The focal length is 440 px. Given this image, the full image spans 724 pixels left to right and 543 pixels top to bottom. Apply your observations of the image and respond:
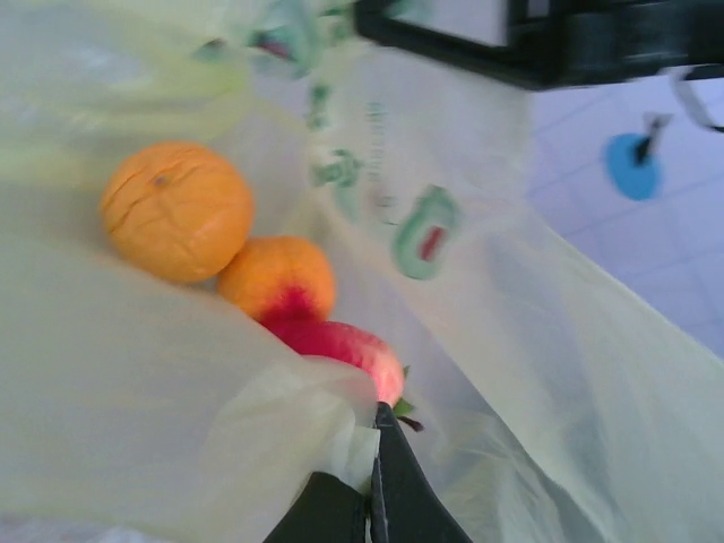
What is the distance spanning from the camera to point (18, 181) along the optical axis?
214 mm

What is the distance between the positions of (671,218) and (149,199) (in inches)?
21.40

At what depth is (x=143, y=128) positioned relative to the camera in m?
0.266

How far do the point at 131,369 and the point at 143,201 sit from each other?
76 millimetres

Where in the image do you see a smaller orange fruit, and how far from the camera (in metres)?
[277,277], 0.230 metres

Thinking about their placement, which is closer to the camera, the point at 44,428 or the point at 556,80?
the point at 556,80

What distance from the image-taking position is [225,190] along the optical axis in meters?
0.217

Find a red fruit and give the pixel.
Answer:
(339, 346)

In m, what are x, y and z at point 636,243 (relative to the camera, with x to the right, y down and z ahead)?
(0.335, -0.036, 0.534)

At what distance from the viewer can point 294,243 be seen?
0.245 meters

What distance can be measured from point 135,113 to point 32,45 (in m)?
0.055

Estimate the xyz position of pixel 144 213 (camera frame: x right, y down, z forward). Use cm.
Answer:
(-9.8, -2.7, 20.0)

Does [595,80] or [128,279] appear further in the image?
[128,279]

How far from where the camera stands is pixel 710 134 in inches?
17.59

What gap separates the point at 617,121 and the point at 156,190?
480mm

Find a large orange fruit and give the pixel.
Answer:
(175,209)

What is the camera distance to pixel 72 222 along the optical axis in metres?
0.221

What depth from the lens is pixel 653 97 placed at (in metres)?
0.452

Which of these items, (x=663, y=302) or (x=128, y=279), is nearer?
(x=128, y=279)

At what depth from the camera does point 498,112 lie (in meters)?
0.177
